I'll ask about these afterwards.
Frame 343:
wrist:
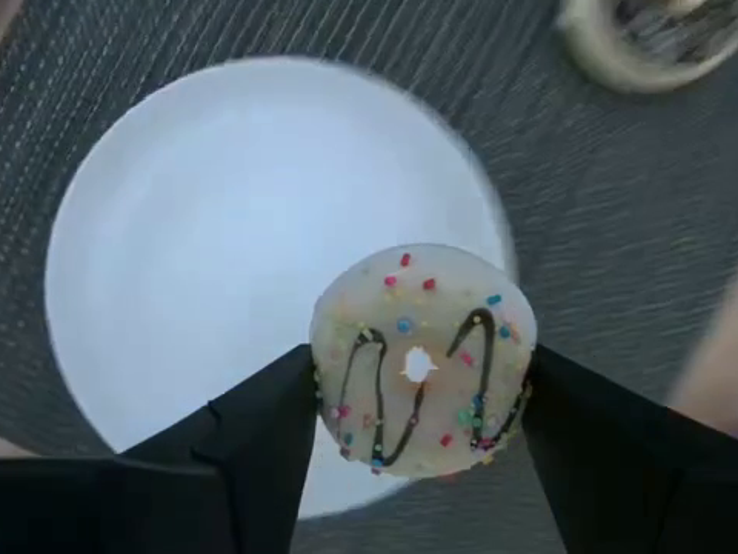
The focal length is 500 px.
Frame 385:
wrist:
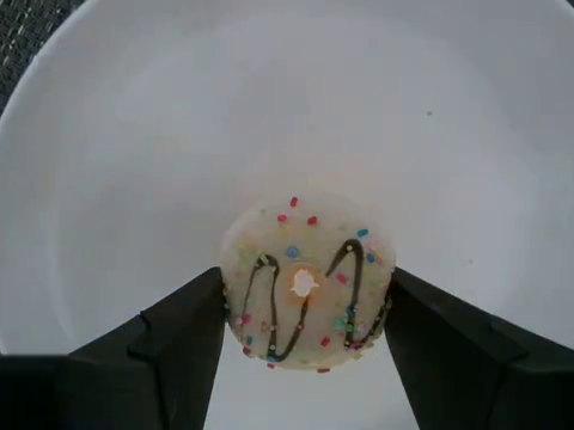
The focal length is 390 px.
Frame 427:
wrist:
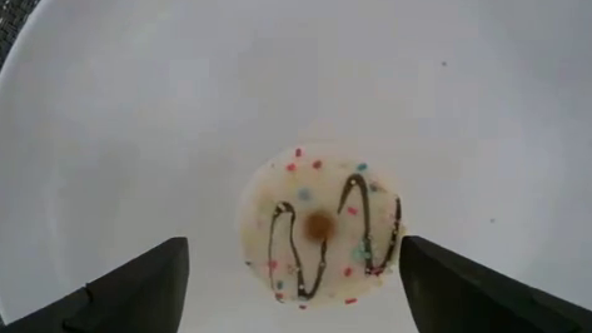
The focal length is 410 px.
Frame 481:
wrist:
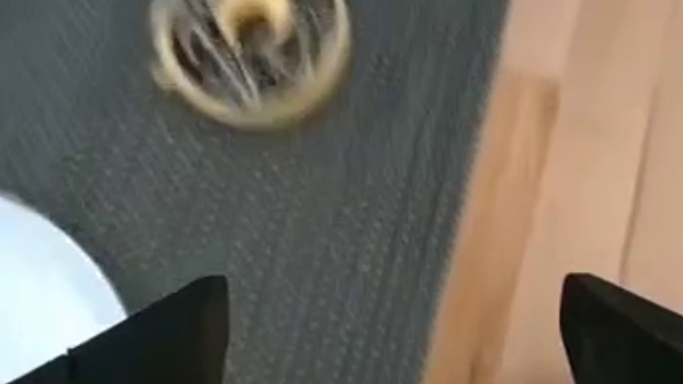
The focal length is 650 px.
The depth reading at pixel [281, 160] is 27.4 centimetres.
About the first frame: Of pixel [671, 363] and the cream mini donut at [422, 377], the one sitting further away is pixel [671, 363].
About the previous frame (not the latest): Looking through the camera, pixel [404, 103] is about 11.5 centimetres away.
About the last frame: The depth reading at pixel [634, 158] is 28.2 centimetres.
